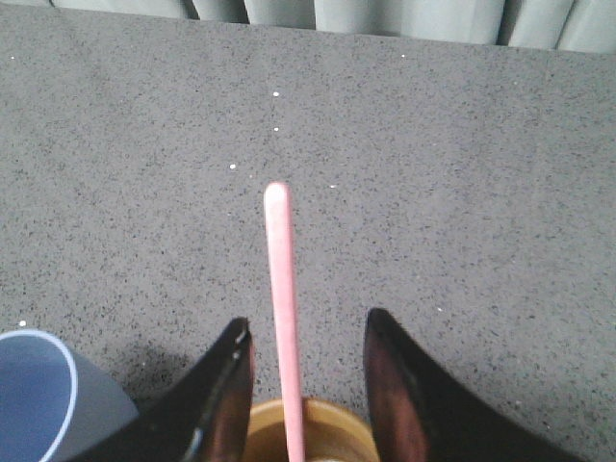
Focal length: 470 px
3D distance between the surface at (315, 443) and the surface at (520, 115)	13.0 in
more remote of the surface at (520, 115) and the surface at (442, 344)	the surface at (520, 115)
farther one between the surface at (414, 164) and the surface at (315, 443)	the surface at (414, 164)
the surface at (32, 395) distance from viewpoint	10.7 in
